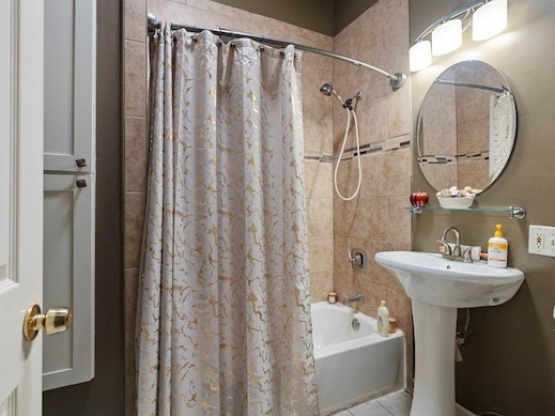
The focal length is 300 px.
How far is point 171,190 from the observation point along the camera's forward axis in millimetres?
1225

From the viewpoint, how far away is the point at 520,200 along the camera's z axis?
1.24 m

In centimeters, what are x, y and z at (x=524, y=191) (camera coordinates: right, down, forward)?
(105, -7, 123)

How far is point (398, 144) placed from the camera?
1.82m

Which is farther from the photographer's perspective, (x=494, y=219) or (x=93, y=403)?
(x=494, y=219)

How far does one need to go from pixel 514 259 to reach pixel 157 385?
5.21 ft

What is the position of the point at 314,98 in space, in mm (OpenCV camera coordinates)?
(296, -853, 2319)

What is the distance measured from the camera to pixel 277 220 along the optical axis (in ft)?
4.67

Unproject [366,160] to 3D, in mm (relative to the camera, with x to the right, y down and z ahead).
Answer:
(626, -330, 2068)

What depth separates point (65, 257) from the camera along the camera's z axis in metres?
1.00

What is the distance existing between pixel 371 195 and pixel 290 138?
0.87 m

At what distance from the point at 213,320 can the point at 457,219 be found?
1296mm

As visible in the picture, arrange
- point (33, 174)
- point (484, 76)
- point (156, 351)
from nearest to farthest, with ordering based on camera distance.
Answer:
1. point (33, 174)
2. point (156, 351)
3. point (484, 76)

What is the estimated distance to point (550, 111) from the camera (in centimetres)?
115

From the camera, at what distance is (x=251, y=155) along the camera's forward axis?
4.39 feet

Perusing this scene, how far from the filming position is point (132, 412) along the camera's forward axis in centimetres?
121

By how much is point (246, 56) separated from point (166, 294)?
1.11 meters

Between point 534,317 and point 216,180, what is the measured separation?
147cm

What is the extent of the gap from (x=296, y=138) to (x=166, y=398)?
123 cm

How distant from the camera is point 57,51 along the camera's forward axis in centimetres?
99

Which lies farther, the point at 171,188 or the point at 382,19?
the point at 382,19

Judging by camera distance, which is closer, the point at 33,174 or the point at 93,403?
the point at 33,174

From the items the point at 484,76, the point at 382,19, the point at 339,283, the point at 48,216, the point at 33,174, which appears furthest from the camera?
the point at 339,283
